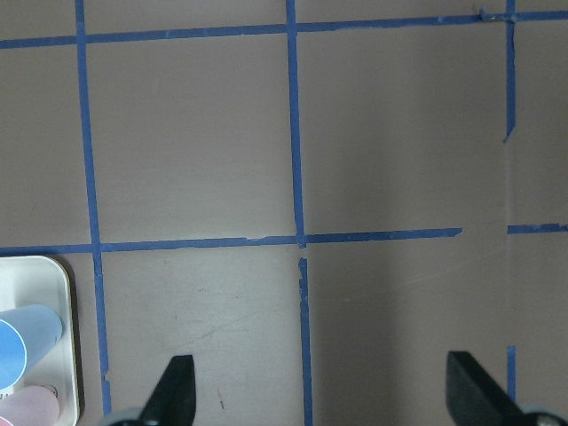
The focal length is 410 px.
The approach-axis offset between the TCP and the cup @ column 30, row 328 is 25.4 cm.
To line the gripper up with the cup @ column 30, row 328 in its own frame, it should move 27.9 cm left and 9.0 cm down.
